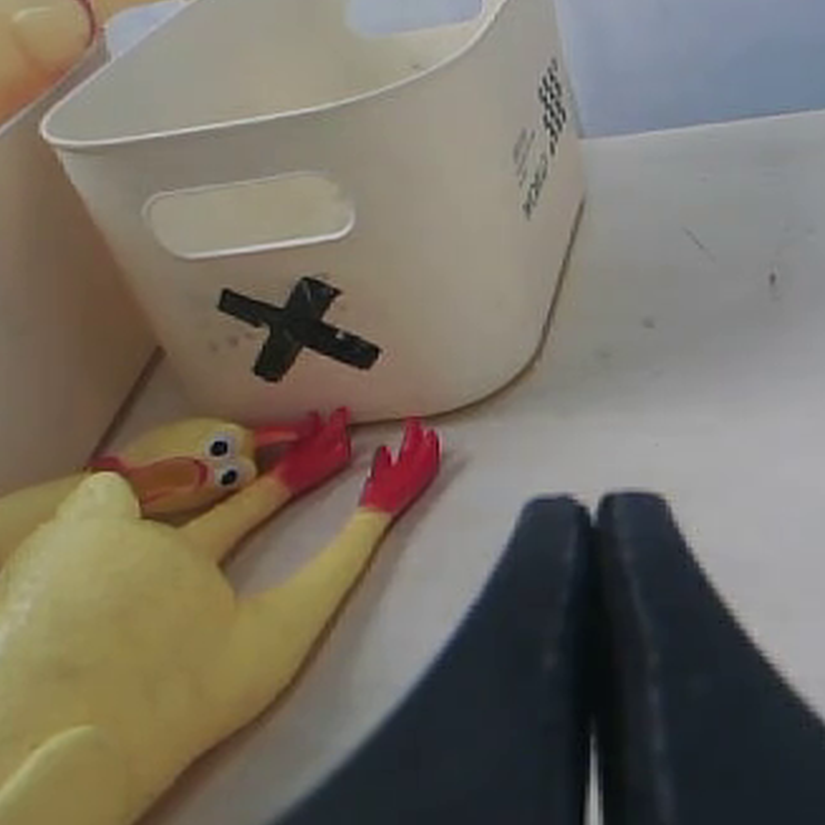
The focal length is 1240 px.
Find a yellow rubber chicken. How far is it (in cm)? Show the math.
Position in the image: (119, 657)
Endpoints: (13, 558), (209, 747)
Size in pixels = sqrt((209 - 13)**2 + (747 - 558)**2) = 272 px
Real size ~ 7.7 cm
Distance from the camera = focal length * real size / size in pixels = 1240 * 7.7 / 272 = 35.1 cm
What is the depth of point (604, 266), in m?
0.581
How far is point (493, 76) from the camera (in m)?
0.469
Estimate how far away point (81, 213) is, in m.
0.522
